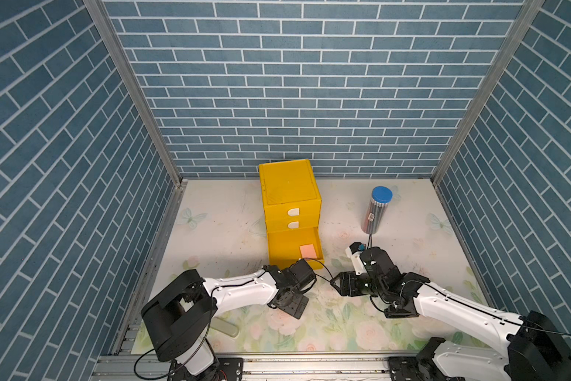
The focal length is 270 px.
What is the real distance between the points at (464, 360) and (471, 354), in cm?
2.5
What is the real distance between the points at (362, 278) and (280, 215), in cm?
32.1
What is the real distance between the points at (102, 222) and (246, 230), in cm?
45.9
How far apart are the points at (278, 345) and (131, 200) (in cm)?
68.2
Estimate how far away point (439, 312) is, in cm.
54.8
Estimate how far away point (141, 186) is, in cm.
98.8
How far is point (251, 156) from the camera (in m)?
1.18
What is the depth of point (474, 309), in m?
0.51
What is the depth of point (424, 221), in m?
1.09
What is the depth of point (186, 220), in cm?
109.1
